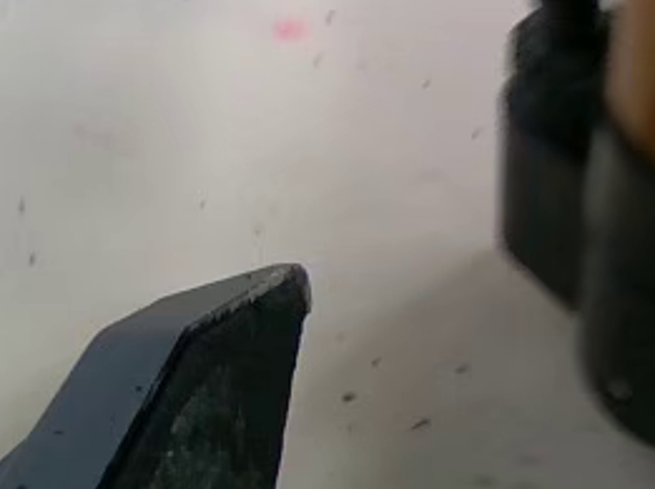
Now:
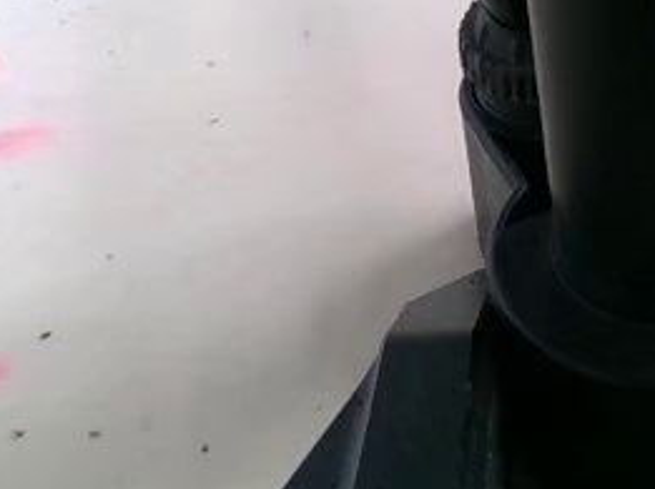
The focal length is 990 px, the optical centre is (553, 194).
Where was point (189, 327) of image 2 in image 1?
[418, 19]
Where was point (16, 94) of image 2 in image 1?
out of view
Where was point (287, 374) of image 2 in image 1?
[478, 46]
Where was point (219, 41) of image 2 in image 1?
out of view
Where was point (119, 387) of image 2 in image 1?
[377, 43]
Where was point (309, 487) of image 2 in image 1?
on the gripper
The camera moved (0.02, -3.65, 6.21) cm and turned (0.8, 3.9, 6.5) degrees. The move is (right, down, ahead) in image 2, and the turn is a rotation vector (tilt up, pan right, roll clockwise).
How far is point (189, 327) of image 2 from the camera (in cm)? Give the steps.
In image 1: (418, 19)
Lens distortion: small
Without the rotation = (418, 19) rotated by (-0.8, -3.9, -6.5) degrees = (331, 52)
Parallax in y = 52 - 327 = -275 px
Pixels from centre = 52 - 194 = -142 px
Depth = (focal length × move down - pixels from centre × move ahead) / parallax = (990 × (-3.65) - (-142) × 6.21) / (-275) = (-3613.5 - (-881.82)) / (-275) = -2731.68 / (-275) = 9.9 cm
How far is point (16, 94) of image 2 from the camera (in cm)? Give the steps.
In image 1: out of view, so can't triangulate
Estimated depth ≈ 12.2 cm
